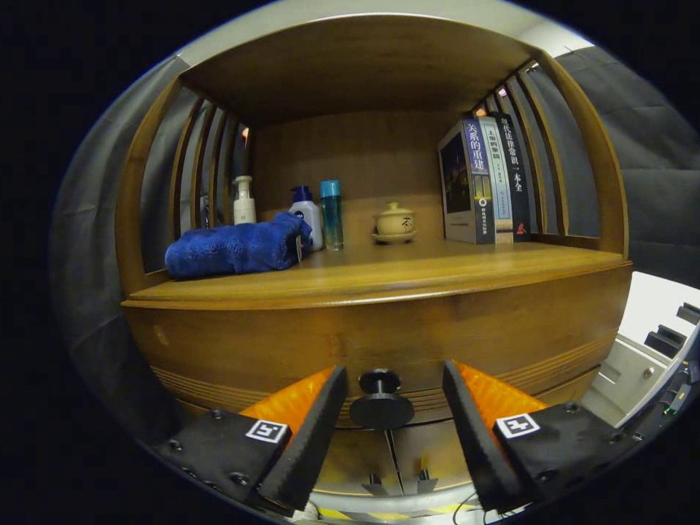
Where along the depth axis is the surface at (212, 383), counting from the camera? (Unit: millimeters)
around 173 millimetres
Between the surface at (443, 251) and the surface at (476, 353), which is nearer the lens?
the surface at (476, 353)
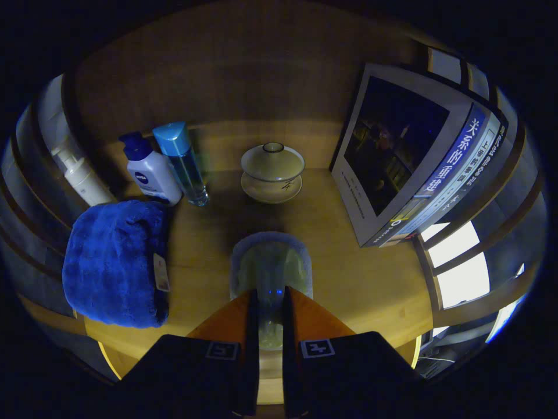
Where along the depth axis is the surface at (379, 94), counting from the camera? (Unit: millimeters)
around 158 millimetres
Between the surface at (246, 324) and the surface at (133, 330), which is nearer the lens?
the surface at (246, 324)
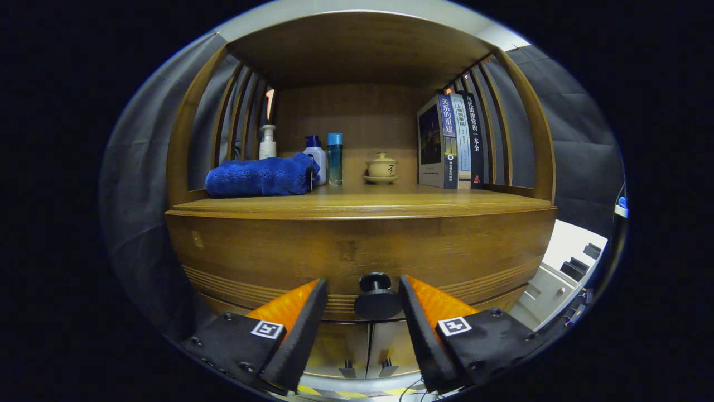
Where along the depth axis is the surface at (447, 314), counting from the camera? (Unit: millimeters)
around 80 millimetres
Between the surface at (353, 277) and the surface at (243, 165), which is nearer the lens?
the surface at (353, 277)
